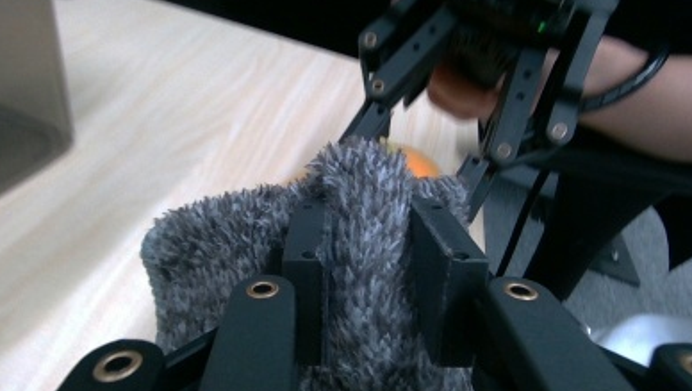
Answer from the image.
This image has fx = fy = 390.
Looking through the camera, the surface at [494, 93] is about 20.4 centimetres away.
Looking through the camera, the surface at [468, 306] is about 7.9 centimetres away.
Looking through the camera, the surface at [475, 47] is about 17.7 centimetres away.
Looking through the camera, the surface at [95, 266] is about 21.9 centimetres away.
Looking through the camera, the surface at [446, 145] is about 39.8 centimetres away.
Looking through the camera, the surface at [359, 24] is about 53.8 centimetres away.
